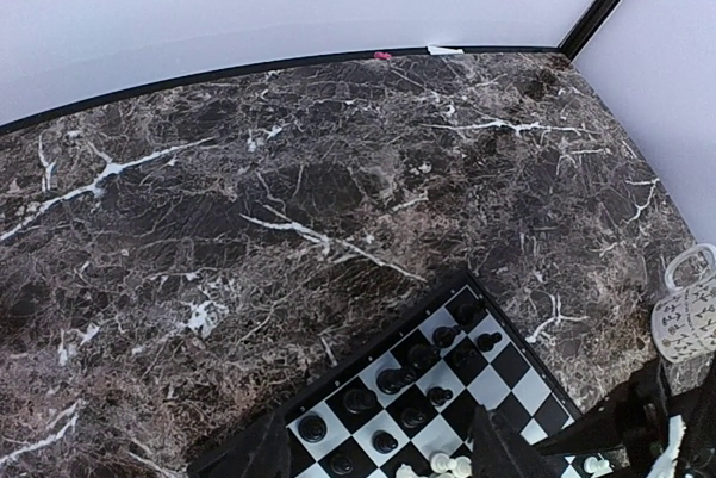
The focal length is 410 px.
Question: left or right to line up w/ the white pawn at column 443, row 464?
Answer: Pretty sure it's right.

Question: How far away is the corner square at column 363, row 465 from the hand's fingertips? Measure in cm.
Answer: Around 20.0 cm to the corner square at column 363, row 465.

Question: up or down in the picture so the gripper points at the white pawn at column 443, row 464
Answer: In the picture, down.

Question: How far ahead along the tool axis is the white pawn at column 443, row 464 from the TCP? Measure in cm.
Answer: 10.1 cm ahead.

